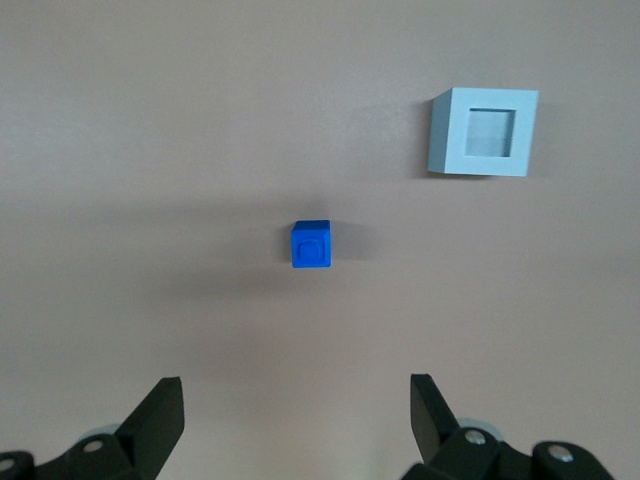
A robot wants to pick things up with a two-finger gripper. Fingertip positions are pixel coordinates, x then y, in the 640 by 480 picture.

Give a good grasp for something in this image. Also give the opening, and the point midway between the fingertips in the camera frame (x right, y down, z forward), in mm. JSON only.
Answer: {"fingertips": [[285, 245], [339, 242]], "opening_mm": 67, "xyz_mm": [-15, 4, 472]}

